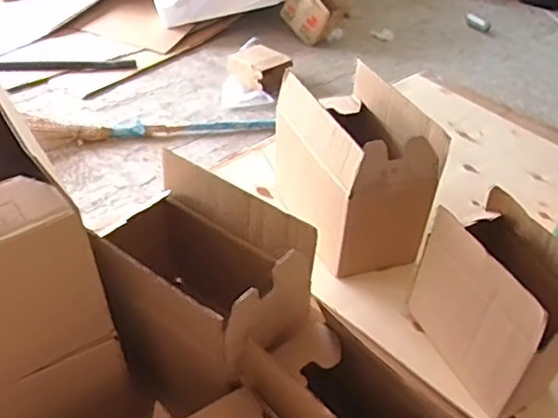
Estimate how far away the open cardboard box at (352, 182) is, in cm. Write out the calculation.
Edges: (357, 60), (356, 275)
Actual span ≈ 32.0 cm
Span in pixels = √((357 - 356)² + (275 - 60)²) = 215 px
Focal length ≈ 580 px
Depth = focal length · actual span / span in pixels = 580 · 32.0 / 215 = 86.3 cm
